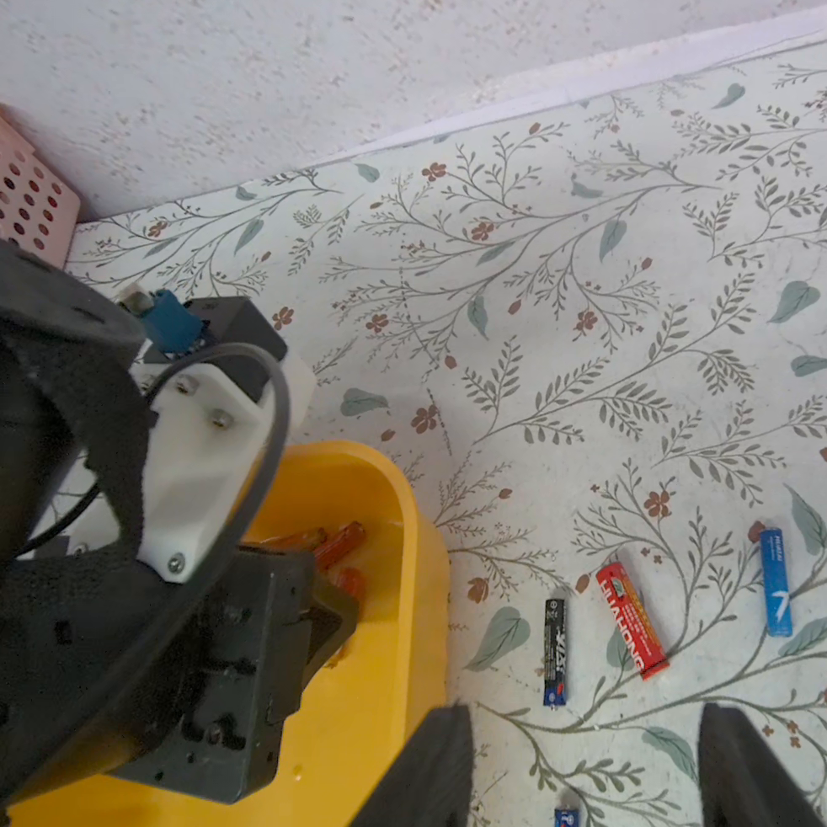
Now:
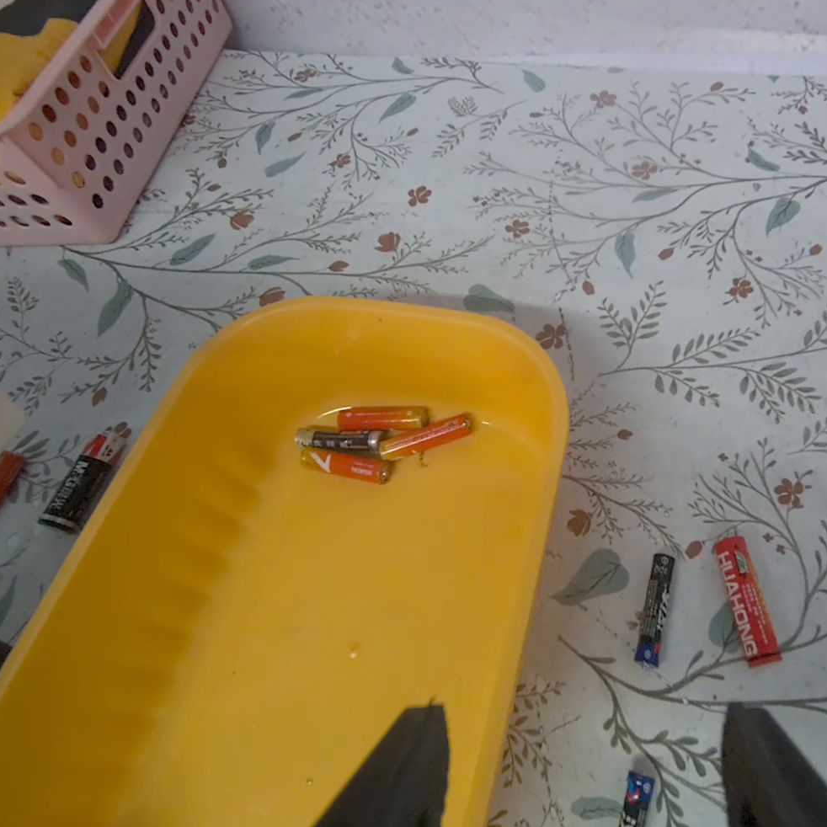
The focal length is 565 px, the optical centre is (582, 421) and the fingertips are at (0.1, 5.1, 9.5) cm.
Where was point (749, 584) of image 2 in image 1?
[628, 605]
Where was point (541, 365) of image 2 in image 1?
[382, 467]
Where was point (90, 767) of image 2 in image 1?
out of view
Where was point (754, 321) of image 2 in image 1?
[603, 349]
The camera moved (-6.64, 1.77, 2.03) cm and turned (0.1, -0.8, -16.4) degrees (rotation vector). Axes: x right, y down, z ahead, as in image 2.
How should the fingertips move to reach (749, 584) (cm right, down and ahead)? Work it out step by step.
Same point in image 1: (628, 605)
Lens distortion: small
Without the rotation = (628, 605) rotated by (-0.1, 0.8, 16.4) degrees = (582, 613)
Disparity in x = 582 - 749 = -167 px
Pixels from centre = 582 - 582 = 0 px
Depth = (focal length * move right - pixels from centre * move ahead) / disparity = (565 * (-6.64) - 0 * 2.03) / (-167) = (-3751.6 - 0) / (-167) = -3751.6 / (-167) = 22.5 cm
Right of the camera: about 6.7 cm
Down from the camera: about 6.1 cm
From the fingertips = (right, down, depth) - fingertips = (6.7, 6.1, 22.5) - (0.1, 5.1, 9.5) = (6.6, 1.0, 13.0) cm
Between the fingers? no
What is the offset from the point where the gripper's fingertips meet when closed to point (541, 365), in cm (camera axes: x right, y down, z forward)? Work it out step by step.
Same point in image 1: (382, 467)
Lens distortion: small
Without the rotation = (382, 467) rotated by (-0.1, 0.8, 16.4) degrees = (386, 411)
Disparity in x = 386 - 541 = -155 px
Pixels from centre = 386 - 582 = -196 px
Depth = (focal length * move right - pixels from centre * move ahead) / disparity = (565 * (-6.64) - (-196) * 2.03) / (-155) = (-3751.6 - (-397.88)) / (-155) = -3353.72 / (-155) = 21.6 cm
Right of the camera = (x - centre x) * depth / focal length = (541 - 582) * 21.6 / 565 = -1.6 cm
Down from the camera = (y - centre y) * depth / focal length = (365 - 421) * 21.6 / 565 = -2.1 cm
From the fingertips = (right, down, depth) - fingertips = (-1.6, -2.1, 21.6) - (0.1, 5.1, 9.5) = (-1.7, -7.2, 12.1) cm
Between the fingers? no
